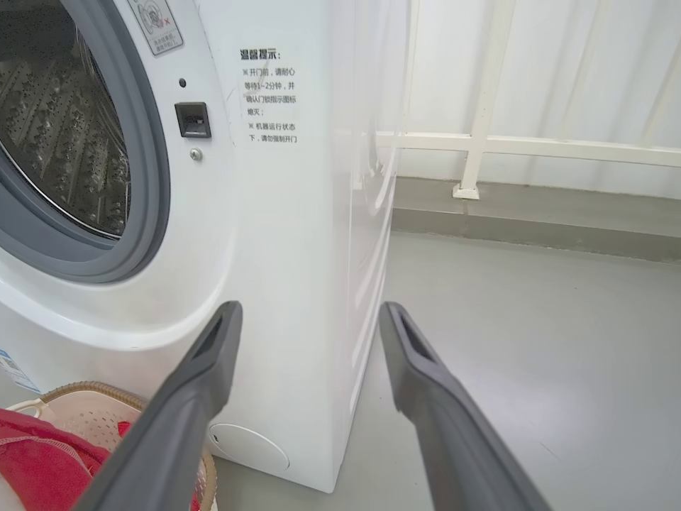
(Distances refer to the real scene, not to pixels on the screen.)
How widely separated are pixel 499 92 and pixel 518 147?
164 millimetres

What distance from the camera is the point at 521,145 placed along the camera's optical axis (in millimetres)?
933

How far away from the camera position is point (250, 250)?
0.227 m

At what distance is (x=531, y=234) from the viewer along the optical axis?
1.002 m

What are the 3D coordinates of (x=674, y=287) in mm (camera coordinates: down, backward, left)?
(71, -845, -745)

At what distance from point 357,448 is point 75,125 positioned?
2.123ft

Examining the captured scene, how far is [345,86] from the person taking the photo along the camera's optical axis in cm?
16.9

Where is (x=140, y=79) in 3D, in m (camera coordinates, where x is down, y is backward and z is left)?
(-0.108, -0.196, 0.122)

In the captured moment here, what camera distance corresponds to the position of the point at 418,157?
41.27 inches

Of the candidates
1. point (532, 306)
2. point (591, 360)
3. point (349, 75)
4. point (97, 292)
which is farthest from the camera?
point (532, 306)

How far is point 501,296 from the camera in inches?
31.93

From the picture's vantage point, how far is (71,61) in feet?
1.539

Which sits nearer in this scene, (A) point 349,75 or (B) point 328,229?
(A) point 349,75

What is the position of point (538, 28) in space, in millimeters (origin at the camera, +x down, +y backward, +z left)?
(-548, -876, -472)

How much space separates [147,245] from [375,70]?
0.219m

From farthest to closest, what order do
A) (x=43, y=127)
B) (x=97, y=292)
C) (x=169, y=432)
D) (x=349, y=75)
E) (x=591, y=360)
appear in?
(x=591, y=360) > (x=43, y=127) > (x=97, y=292) > (x=349, y=75) > (x=169, y=432)

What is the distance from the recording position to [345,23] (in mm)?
153

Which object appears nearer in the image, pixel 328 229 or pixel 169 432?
pixel 169 432

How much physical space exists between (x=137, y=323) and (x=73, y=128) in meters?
0.367

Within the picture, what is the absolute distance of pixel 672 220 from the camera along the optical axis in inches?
38.64

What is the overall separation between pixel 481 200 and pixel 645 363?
0.542 meters

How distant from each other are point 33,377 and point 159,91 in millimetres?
531

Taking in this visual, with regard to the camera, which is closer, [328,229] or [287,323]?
[328,229]
